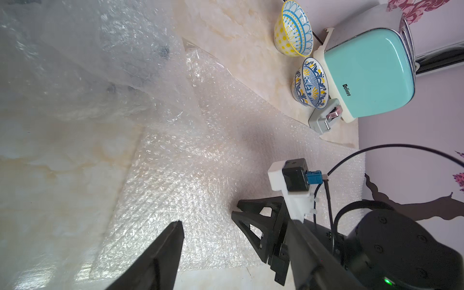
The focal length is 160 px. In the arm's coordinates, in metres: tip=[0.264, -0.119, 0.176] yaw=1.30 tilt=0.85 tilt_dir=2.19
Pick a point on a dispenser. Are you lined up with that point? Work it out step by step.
Dispenser: at (324, 118)
Going straight down, the gripper lands at: (165, 196)
Error right in the picture ~ 0.385 m
Error up in the picture ~ 0.157 m
Picture right, in the arm's axes = (cos(yaw), sin(yaw)) = (cos(1.30), sin(1.30)) = (0.267, 0.964)
Picture up, in the arm's axes = (-sin(yaw), cos(yaw)) = (-0.964, 0.267)
Move = error right * picture right + error up * picture up = 0.385 * (0.267, 0.964) + 0.157 * (-0.964, 0.267) = (-0.049, 0.413) m
Goal = tip + move = (0.264, -0.119) + (-0.049, 0.413) = (0.215, 0.294) m
Length of the move = sqrt((-0.049)**2 + 0.413**2) = 0.416 m
Lined up (within 0.02 m)? 0.416 >= 0.02, so no
